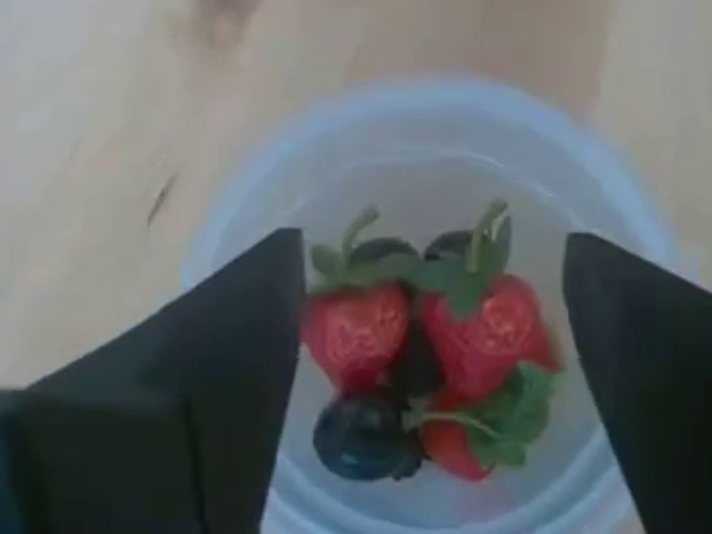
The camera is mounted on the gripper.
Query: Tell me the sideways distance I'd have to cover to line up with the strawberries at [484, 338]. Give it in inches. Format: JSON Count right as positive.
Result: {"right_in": 0.7}
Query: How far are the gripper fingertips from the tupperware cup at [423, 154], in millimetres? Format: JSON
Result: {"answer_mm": 59}
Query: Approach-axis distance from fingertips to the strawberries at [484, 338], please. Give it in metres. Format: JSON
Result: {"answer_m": 0.041}
